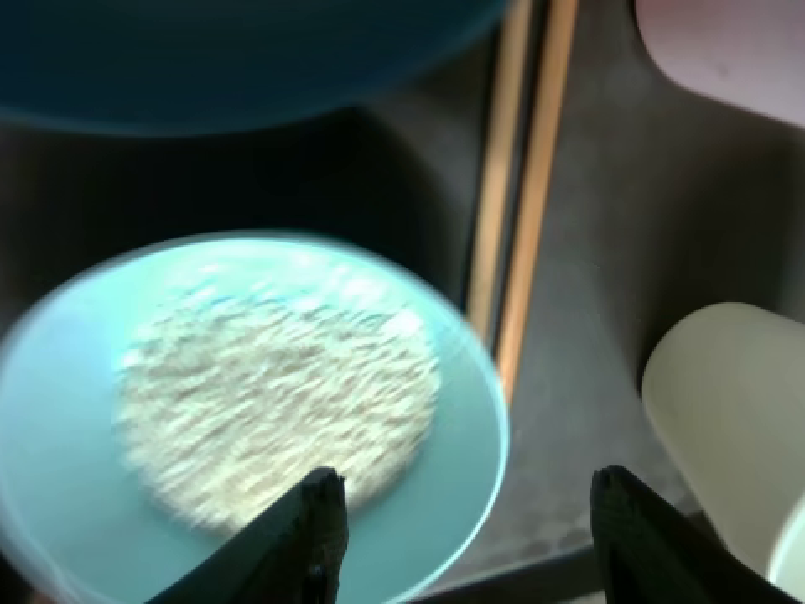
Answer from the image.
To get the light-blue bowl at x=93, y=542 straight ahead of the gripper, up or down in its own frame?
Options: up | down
down
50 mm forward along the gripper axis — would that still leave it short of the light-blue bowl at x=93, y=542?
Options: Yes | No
No
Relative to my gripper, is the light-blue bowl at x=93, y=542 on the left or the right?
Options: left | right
left
